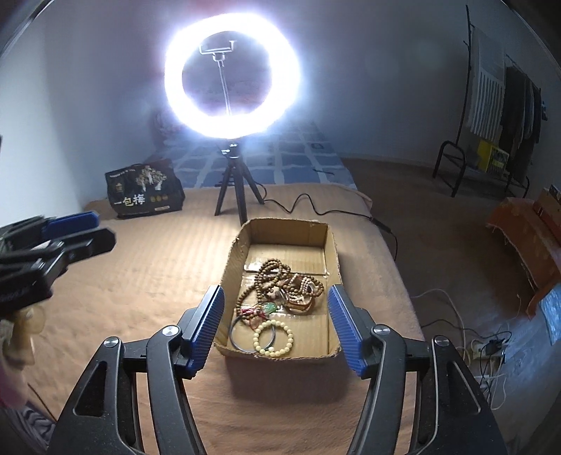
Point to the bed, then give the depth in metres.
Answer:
(140, 273), 0.397 metres

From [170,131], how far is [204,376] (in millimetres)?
1214

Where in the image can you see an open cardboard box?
[281,224]

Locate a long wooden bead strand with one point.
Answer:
[270, 277]

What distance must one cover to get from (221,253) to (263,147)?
0.700 m

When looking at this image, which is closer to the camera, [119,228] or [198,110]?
[198,110]

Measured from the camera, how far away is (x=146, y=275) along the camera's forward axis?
39.4cm

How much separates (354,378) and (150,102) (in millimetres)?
1467

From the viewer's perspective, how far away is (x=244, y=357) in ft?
0.813

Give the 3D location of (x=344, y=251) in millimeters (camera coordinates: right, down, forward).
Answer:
(144, 40, 442)

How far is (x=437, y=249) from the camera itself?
868mm

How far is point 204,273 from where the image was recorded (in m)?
0.402

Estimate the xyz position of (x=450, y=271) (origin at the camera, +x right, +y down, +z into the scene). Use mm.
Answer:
(817, 181, 757)

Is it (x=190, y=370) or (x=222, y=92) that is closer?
(x=190, y=370)

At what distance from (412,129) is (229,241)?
73.86 inches

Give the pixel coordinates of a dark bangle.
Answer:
(238, 327)

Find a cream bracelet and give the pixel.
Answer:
(274, 338)

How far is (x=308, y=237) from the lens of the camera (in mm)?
436

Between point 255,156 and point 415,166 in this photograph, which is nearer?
point 255,156

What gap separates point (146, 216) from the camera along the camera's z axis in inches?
21.88

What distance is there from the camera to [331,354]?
227mm

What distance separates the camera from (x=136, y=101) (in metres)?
0.807
